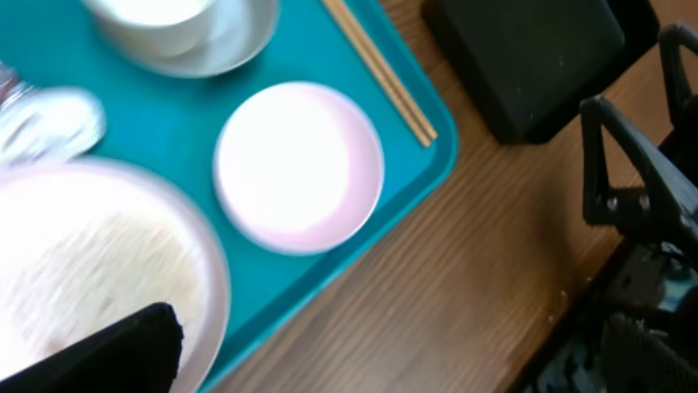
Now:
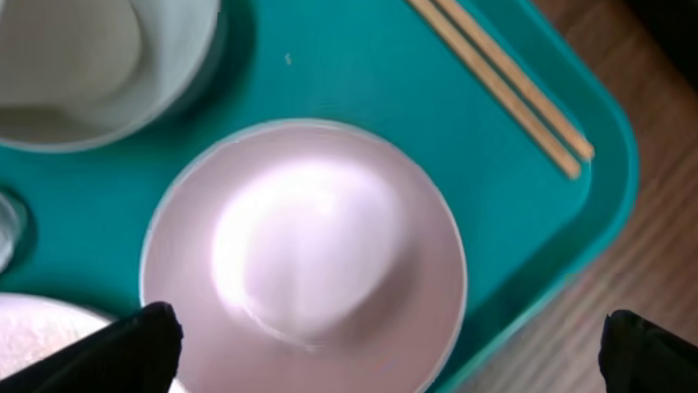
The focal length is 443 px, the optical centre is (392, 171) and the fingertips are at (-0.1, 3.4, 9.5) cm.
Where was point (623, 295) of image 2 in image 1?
[446, 218]
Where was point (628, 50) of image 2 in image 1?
[453, 91]
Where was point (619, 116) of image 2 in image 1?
[450, 120]
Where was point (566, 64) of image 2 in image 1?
[427, 88]
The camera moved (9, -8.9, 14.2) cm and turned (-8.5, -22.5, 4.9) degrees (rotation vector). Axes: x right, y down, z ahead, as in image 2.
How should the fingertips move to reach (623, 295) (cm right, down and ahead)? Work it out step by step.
Match in image 1: (446, 218)
Lens distortion: small
With the camera's turn undone = (446, 218) rotated by (8.5, 22.5, -4.9) degrees = (643, 140)
Shift in y = 140 − 295 = -155 px
Pixels from centre = 140 − 171 = -31 px
Depth = (focal length × move down − pixels from centre × move ahead) ÷ shift = (443 × (-8.9) − (-31) × 14.2) ÷ (-155) = (-3942.7 − (-440.2)) ÷ (-155) = -3502.5 ÷ (-155) = 22.6 cm
Right of the camera = (x − centre x) × depth ÷ focal length = (623 − 392) × 22.6 ÷ 443 = 11.8 cm
Down from the camera = (y − centre y) × depth ÷ focal length = (295 − 171) × 22.6 ÷ 443 = 6.3 cm
Offset = (right, down, depth) − fingertips = (11.8, 6.3, 22.6) − (-0.1, 3.4, 9.5) = (11.9, 2.9, 13.1) cm
Between the fingers? no
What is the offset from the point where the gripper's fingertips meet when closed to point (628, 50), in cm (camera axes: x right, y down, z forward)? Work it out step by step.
Match in image 1: (453, 91)
Lens distortion: small
With the camera's turn undone = (453, 91) rotated by (8.5, 22.5, -4.9) degrees = (647, -12)
Shift in y = -12 − 50 = -62 px
Pixels from centre = -12 − 171 = -183 px
Depth = (focal length × move down − pixels from centre × move ahead) ÷ shift = (443 × (-8.9) − (-183) × 14.2) ÷ (-62) = (-3942.7 − (-2598.6)) ÷ (-62) = -1344.1 ÷ (-62) = 21.7 cm
Right of the camera = (x − centre x) × depth ÷ focal length = (628 − 392) × 21.7 ÷ 443 = 11.6 cm
Down from the camera = (y − centre y) × depth ÷ focal length = (50 − 171) × 21.7 ÷ 443 = -5.9 cm
Offset = (right, down, depth) − fingertips = (11.6, -5.9, 21.7) − (-0.1, 3.4, 9.5) = (11.7, -9.3, 12.2) cm
Between the fingers? no
